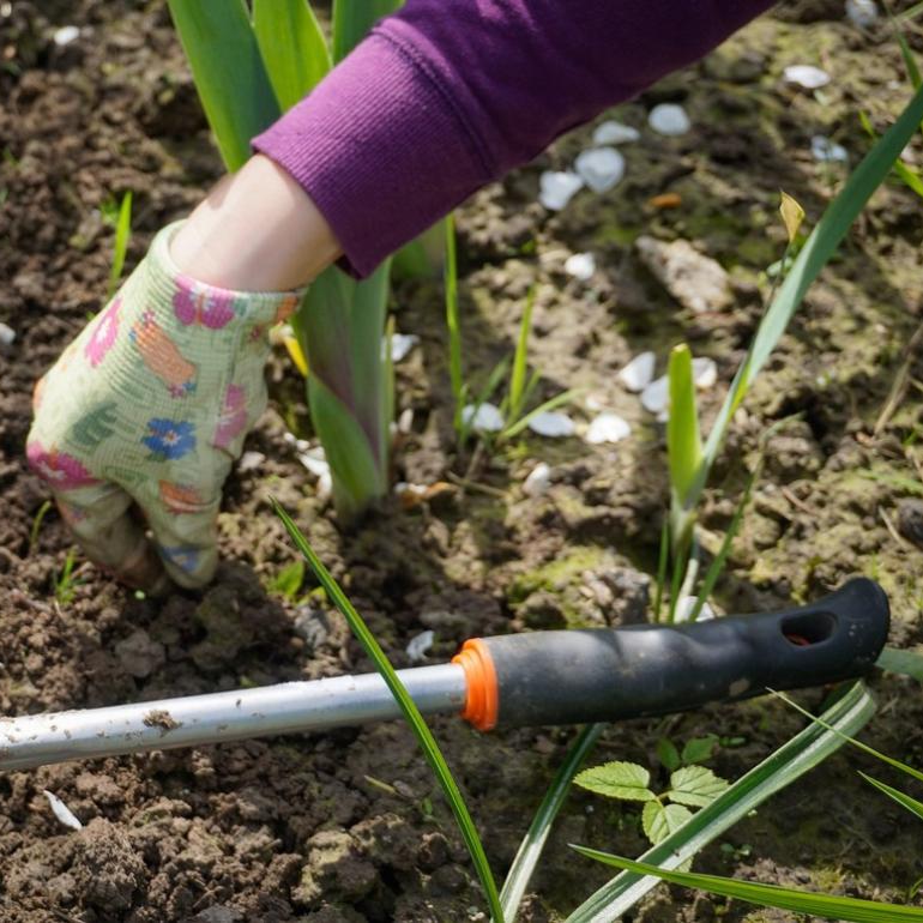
nearer of the orange ring on handle and the small stone at (687,273): The orange ring on handle
estimated 3D distance, the orange ring on handle at (478,685) to the black rubber grip at (685,661): 0.067 m
the black rubber grip camera depth: 0.640 m
depth of the floral patterned gardening glove at (154,418): 0.662 m
measured depth of the garden hoe: 0.622 m
Distance (the garden hoe at (291,707), the small stone at (687,273)): 0.281 m
nearest pick (the spot at pixel (810,376), the spot at pixel (429,80)): The spot at pixel (429,80)
depth of the spot at pixel (887,448): 0.744 m
